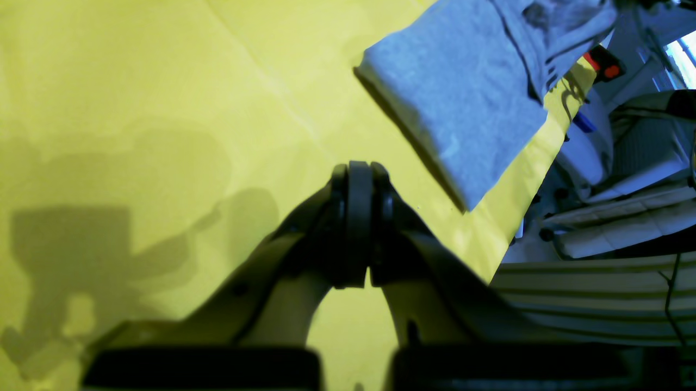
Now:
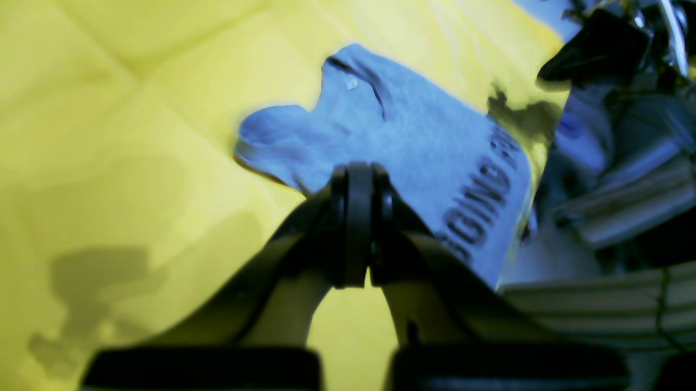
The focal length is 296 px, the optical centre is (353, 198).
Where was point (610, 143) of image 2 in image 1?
[611, 158]
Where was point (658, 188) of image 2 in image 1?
[648, 209]
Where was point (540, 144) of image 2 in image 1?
[557, 125]
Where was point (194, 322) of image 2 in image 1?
on the gripper
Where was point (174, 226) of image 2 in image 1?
[153, 94]
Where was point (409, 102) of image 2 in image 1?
[437, 40]
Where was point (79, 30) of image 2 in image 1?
out of view
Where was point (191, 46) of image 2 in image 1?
out of view
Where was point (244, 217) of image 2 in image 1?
[238, 107]
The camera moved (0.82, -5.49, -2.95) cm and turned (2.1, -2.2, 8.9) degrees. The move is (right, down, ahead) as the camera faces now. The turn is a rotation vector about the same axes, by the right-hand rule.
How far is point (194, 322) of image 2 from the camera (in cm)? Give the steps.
Same point in image 1: it moves with the camera, so can't triangulate
Depth by eye ~ 5.4 cm
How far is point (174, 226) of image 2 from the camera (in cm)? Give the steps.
Same point in image 1: (153, 94)
Lens distortion: small
Corrected for the turn = (153, 94) rotated by (-2.1, 2.2, -8.9) degrees = (159, 138)
Disparity in y = 138 - 226 = -88 px
Pixels from centre = 138 - 198 = -60 px
Depth = (focal length * move down - pixels from centre * move ahead) / disparity = (296 * (-5.49) - (-60) * (-2.95)) / (-88) = (-1625.04 - 177) / (-88) = -1802.04 / (-88) = 20.5 cm
